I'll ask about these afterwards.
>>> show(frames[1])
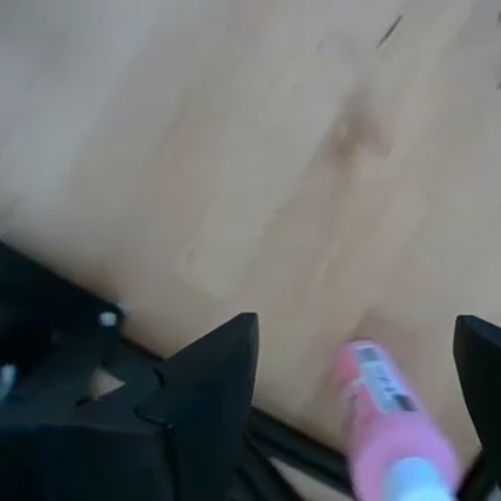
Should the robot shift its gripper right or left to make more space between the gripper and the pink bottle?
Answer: Left
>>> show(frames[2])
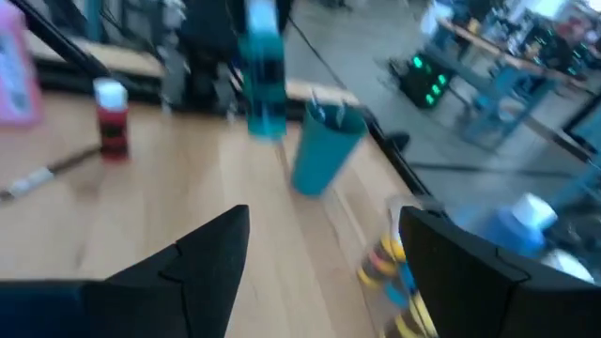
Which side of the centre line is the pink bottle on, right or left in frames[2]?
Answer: Left
